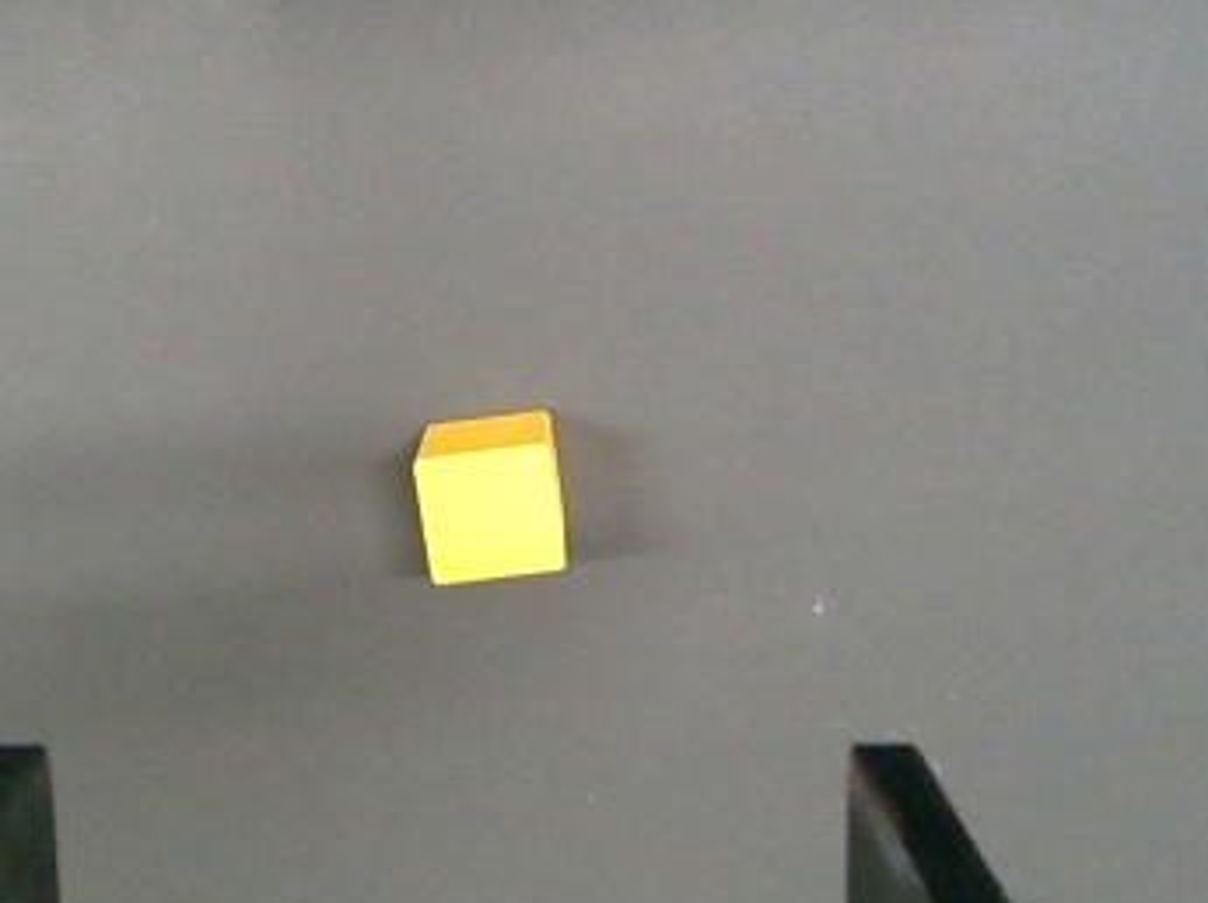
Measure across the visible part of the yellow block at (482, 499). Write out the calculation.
Actual span ≈ 5.2 cm
Endpoints: (419, 508), (561, 490)
Apparent span = √((561 - 419)² + (508 - 490)²) = 143 px
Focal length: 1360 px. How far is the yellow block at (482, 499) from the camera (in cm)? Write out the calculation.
Depth = focal length × actual span / apparent span = 1360 × 5.2 / 143 = 49.5 cm
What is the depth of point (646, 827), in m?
0.573
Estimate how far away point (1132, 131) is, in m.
0.519
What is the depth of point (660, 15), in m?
0.516
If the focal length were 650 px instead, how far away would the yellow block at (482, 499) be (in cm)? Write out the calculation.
Depth = focal length × actual span / apparent span = 650 × 5.2 / 143 = 23.6 cm
